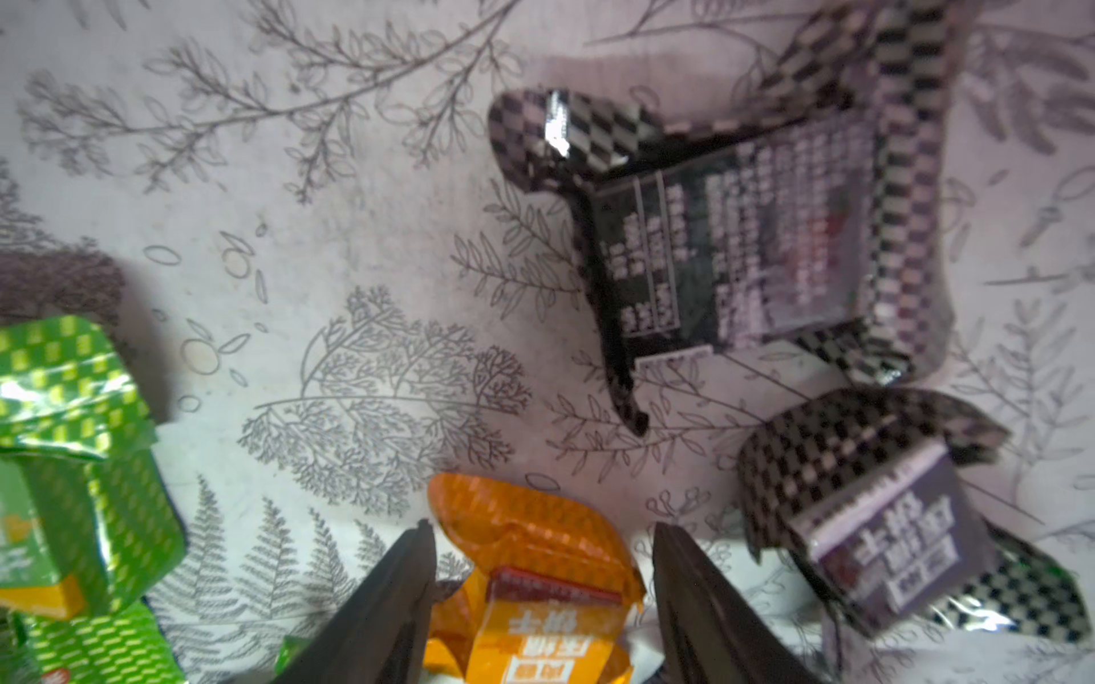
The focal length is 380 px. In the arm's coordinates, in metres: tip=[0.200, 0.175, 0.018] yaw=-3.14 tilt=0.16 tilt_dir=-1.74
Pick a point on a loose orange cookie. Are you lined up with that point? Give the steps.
Loose orange cookie: pixel (534, 593)
Going straight down, the gripper lands at: (542, 554)
Error right in the image ≈ -0.002 m
Error up in the image ≈ 0.001 m
Image right, in the arm's axes = (cos(yaw), sin(yaw)) = (cos(-3.14), sin(-3.14)) = (-1.000, -0.002)
Image up, in the arm's axes = (-sin(yaw), cos(yaw)) = (0.002, -1.000)
Move = error right × image right + error up × image up = -0.002 × (-1.000, -0.002) + 0.001 × (0.002, -1.000) = (0.002, -0.001) m
Target = tip + move = (0.200, 0.175) + (0.002, -0.001) = (0.202, 0.174) m
Distance to move = √(0.002² + (-0.001)²) = 0.002 m
Lined up (within 0.02 m)? 0.002 < 0.02, so yes
